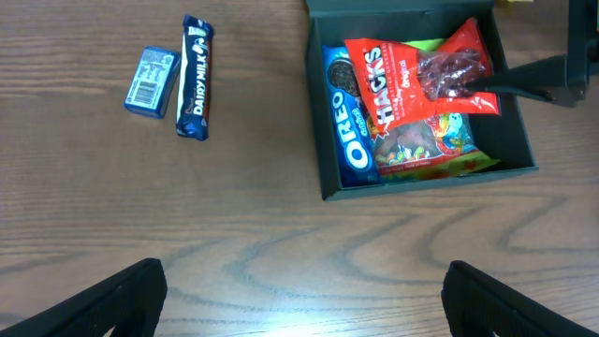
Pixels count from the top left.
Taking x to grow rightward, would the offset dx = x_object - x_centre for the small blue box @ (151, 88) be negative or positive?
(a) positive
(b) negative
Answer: (b)
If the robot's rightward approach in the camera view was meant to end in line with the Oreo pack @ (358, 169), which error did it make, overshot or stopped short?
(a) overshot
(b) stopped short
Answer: (b)
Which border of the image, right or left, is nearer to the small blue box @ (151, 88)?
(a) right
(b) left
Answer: (b)
